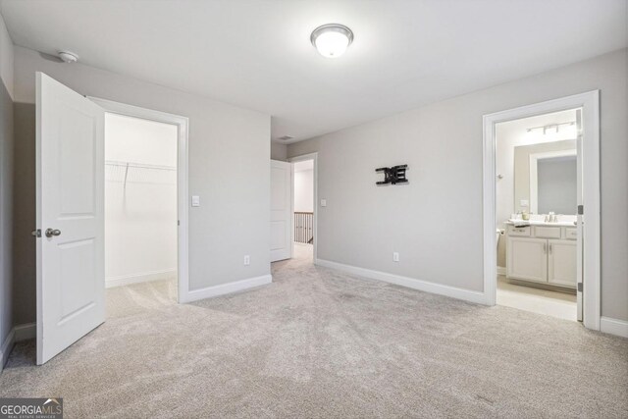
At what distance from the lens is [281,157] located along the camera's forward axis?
5969mm

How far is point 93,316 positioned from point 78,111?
176 cm

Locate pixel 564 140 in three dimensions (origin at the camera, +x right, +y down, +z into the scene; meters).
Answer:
(3.71, -1.02, 4.21)

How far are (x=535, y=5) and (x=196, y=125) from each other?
10.5 feet

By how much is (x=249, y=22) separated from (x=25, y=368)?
2.82 metres

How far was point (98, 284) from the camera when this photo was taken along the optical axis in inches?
103

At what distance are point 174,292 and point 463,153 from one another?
13.0ft

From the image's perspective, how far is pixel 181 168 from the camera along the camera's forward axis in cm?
321

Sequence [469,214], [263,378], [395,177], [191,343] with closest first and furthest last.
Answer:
1. [263,378]
2. [191,343]
3. [469,214]
4. [395,177]

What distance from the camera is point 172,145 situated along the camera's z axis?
448 centimetres

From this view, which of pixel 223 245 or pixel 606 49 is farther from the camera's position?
pixel 223 245

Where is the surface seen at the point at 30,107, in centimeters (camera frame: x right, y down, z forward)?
(-235, -85, 237)

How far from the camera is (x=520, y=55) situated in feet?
8.06

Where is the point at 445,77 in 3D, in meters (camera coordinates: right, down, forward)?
(1.33, -1.33, 2.86)

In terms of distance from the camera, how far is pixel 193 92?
329 centimetres

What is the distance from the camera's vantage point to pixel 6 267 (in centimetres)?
210

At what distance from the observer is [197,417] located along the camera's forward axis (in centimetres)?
148

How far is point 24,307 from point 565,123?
664 cm

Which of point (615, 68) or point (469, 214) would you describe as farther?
point (469, 214)

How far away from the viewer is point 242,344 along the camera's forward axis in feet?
7.39

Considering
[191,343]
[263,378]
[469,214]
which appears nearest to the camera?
[263,378]

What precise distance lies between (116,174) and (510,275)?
5.85 metres

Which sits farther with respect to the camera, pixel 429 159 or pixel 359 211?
pixel 359 211
